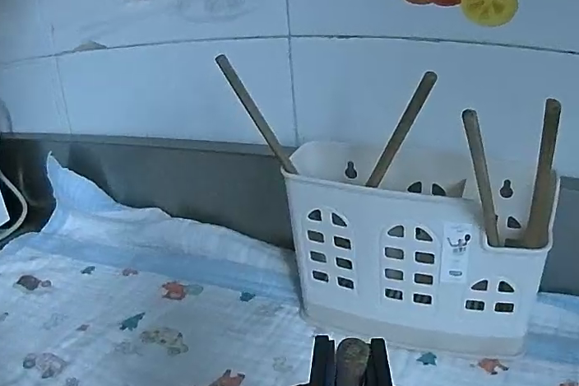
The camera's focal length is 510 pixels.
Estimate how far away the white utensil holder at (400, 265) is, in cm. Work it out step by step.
Actual size ≈ 18.4 cm
Edge pixels: (293, 230), (543, 267)
Apparent size = sqrt((543 - 293)^2 + (267 - 230)^2) = 253 px
Distance = focal length * actual size / apparent size = 510 * 18.4 / 253 = 37.1 cm
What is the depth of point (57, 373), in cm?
37.4
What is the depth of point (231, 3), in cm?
43.4
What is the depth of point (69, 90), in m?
0.555
